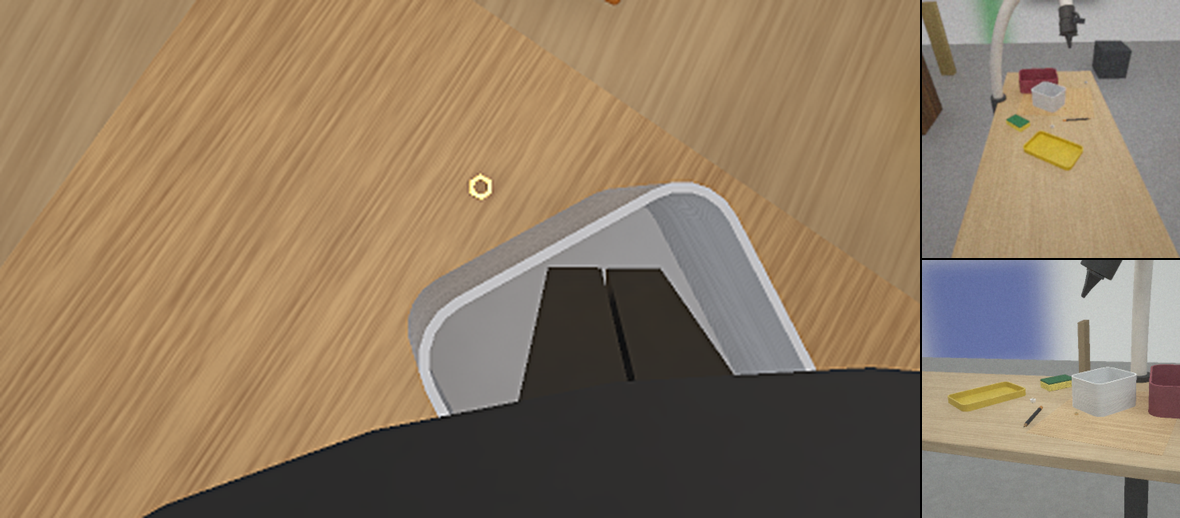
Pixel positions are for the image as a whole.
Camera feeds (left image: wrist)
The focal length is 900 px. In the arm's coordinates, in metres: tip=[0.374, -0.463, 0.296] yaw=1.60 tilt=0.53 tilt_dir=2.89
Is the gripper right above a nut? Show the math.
Nut: pixel (489, 187)
Going straight down, the gripper lands at: (426, 231)
Gap right in the image ≈ 0.027 m
Gap up in the image ≈ 0.021 m
Image right, in the arm's axes = (cos(yaw), sin(yaw)) = (cos(1.60), sin(1.60)) = (-0.029, 1.000)
Image up, in the arm's axes = (-sin(yaw), cos(yaw)) = (-1.000, -0.029)
Move = gap right × image right + gap up × image up = 0.027 × (-0.029, 1.000) + 0.021 × (-1.000, -0.029) = (-0.022, 0.026) m
Goal = tip + move = (0.374, -0.463) + (-0.022, 0.026) = (0.352, -0.437) m
Distance to move = √((-0.022)² + 0.026²) = 0.034 m
Lined up (within 0.02 m)? 0.034 ≥ 0.02, so no
